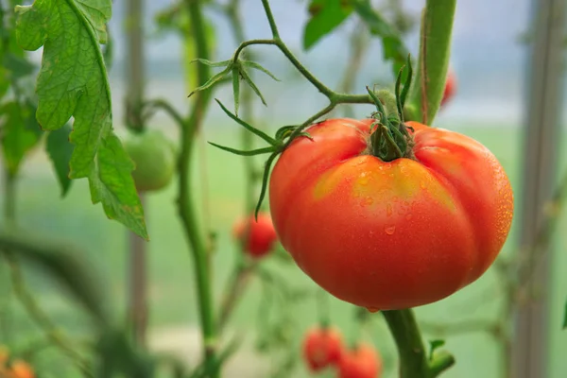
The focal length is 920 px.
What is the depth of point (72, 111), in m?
0.390
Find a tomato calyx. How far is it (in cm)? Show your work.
Position in the image: (391, 124)
Endpoints: (386, 161), (408, 56)
Size in pixels = √((408 − 386)² + (161 − 56)²) = 107 px
Actual size ≈ 4.6 cm
Distance = focal length × actual size / size in pixels = 920 × 4.6 / 107 = 39.6 cm
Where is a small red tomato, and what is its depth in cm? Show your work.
Position in the image: (256, 234)
Endpoints: (243, 219), (269, 250)
Size in pixels = √((269 − 243)² + (250 − 219)²) = 40 px
Actual size ≈ 4.4 cm
Distance = focal length × actual size / size in pixels = 920 × 4.4 / 40 = 101.2 cm
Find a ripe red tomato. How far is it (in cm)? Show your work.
Position in the image: (390, 214)
Endpoints: (271, 202), (509, 225)
Size in pixels = √((509 − 271)² + (225 − 202)²) = 239 px
Actual size ≈ 10.0 cm
Distance = focal length × actual size / size in pixels = 920 × 10.0 / 239 = 38.5 cm
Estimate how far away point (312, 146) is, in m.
0.400
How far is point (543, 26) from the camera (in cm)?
130.4
